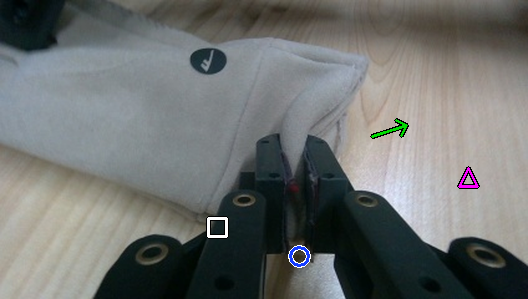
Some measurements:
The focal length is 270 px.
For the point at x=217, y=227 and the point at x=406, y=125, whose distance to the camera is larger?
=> the point at x=406, y=125
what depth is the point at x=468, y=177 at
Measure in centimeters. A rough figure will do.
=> 12 cm
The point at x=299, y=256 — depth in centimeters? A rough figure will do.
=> 9 cm
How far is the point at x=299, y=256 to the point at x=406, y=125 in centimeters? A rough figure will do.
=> 9 cm
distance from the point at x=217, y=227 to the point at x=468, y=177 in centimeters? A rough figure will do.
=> 12 cm
